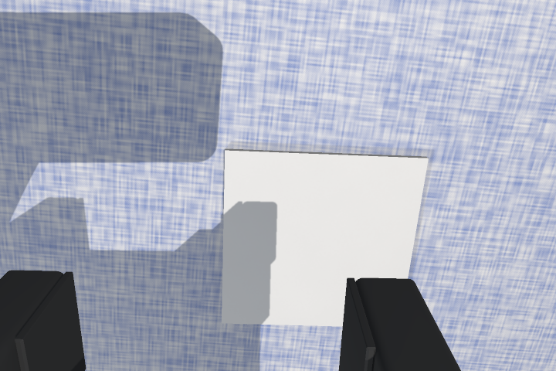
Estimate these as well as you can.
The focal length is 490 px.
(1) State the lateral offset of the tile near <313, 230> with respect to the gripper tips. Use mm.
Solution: Right by 29 millimeters
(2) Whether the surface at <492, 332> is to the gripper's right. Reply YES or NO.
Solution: YES
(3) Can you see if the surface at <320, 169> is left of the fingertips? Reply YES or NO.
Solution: NO
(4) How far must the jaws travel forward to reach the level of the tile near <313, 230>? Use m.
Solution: Around 0.097 meters
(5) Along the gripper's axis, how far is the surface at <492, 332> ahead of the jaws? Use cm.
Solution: Around 10.2 centimeters
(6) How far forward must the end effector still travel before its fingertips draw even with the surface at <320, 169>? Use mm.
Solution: Around 97 millimeters
